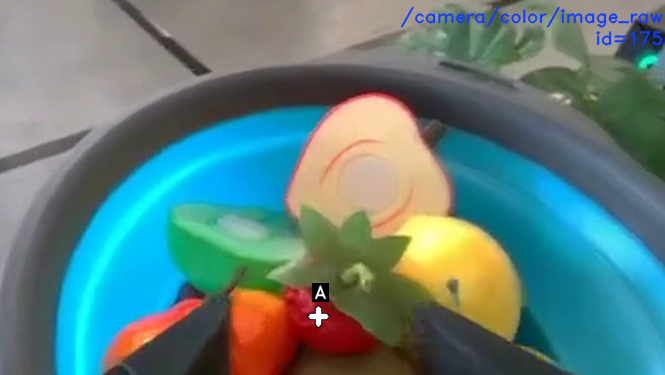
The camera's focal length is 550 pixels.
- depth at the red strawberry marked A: 0.145 metres
